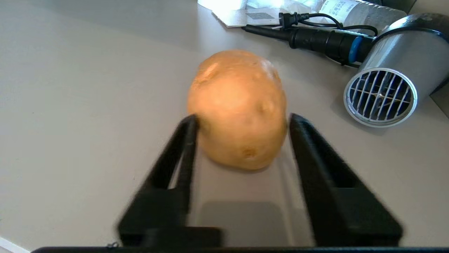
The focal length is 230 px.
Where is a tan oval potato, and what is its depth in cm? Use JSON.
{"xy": [236, 100], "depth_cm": 12.4}
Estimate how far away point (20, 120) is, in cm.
14.9
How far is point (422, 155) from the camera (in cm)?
18.0
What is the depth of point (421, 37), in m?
0.20
